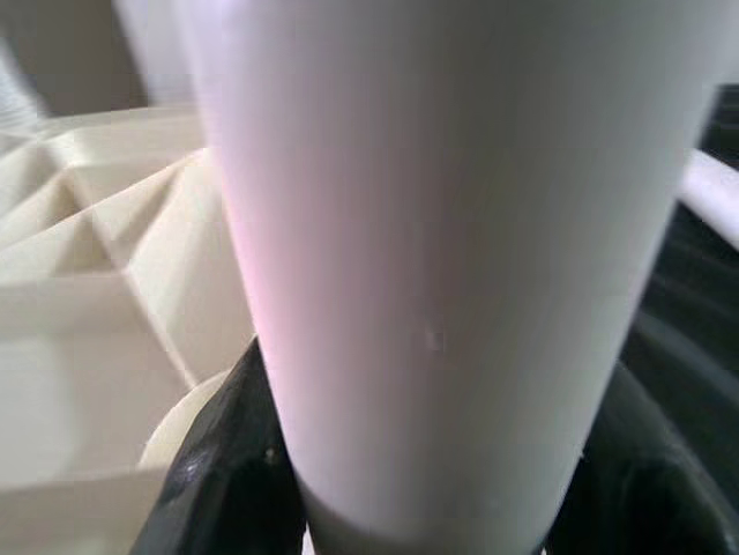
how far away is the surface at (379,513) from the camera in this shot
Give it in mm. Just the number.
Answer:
56
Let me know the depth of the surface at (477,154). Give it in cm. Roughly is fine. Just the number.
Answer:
4
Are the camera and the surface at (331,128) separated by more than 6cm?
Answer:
Nope
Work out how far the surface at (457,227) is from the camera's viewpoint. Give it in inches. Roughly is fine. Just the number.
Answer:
2
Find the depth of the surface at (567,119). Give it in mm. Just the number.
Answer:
43
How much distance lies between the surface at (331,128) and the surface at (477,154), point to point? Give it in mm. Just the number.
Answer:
14
